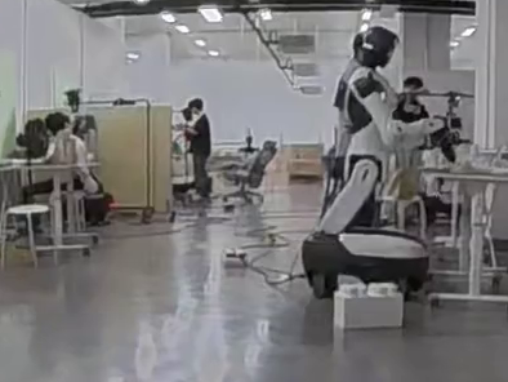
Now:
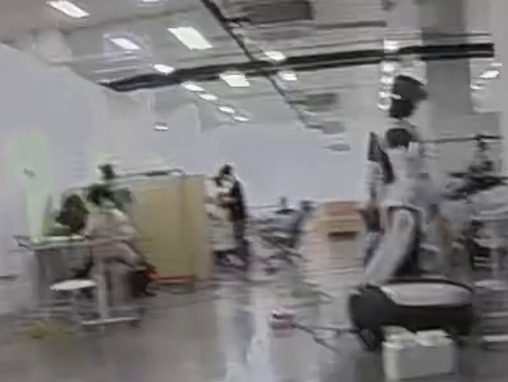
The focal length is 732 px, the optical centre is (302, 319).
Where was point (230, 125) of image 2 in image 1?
[201, 59]
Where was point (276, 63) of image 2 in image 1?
[254, 1]
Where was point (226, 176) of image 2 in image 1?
[194, 109]
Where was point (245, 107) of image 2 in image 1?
[219, 42]
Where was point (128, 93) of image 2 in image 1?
[101, 19]
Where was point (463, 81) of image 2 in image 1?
[441, 37]
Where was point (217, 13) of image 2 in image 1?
out of view
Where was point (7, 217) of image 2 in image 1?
out of view
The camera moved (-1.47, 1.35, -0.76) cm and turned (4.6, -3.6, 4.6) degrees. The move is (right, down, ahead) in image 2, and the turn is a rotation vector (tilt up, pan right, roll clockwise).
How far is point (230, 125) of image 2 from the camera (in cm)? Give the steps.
Same point in image 1: (201, 59)
Lens distortion: too large to triangulate
Depth: about 740.9 cm
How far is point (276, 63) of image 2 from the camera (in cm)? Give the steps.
Same point in image 1: (254, 1)
Lens distortion: too large to triangulate
Depth: about 719.0 cm
